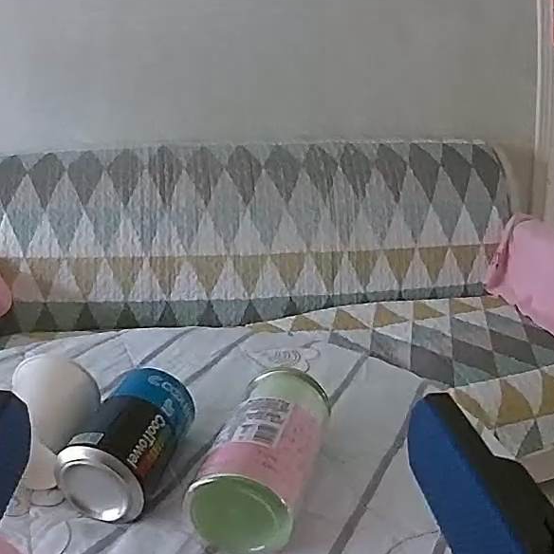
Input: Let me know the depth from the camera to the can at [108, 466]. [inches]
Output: 13.0 inches
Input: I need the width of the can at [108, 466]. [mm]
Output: 57 millimeters
